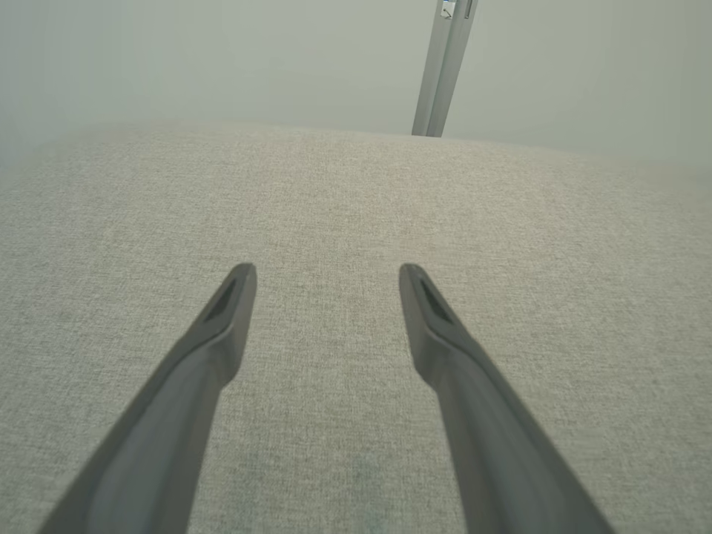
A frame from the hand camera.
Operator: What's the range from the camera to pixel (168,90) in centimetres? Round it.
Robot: 68 centimetres
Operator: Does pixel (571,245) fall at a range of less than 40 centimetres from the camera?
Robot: yes
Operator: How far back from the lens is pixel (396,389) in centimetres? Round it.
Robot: 18 centimetres
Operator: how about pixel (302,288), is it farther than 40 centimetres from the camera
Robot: no
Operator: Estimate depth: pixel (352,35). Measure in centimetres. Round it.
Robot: 64 centimetres
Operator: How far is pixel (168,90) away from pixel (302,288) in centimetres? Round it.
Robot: 68 centimetres
